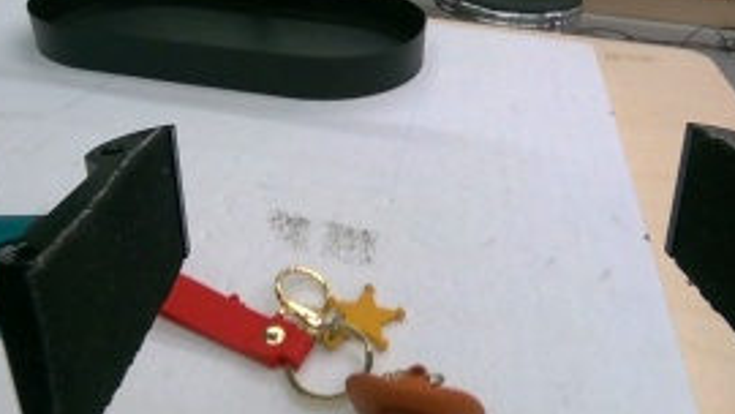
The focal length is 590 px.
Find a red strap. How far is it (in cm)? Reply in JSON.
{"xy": [205, 311], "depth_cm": 21.6}
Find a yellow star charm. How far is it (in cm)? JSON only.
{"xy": [366, 317], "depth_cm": 22.0}
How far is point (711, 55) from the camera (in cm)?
223.7
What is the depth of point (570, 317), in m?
0.229
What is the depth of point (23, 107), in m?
0.351
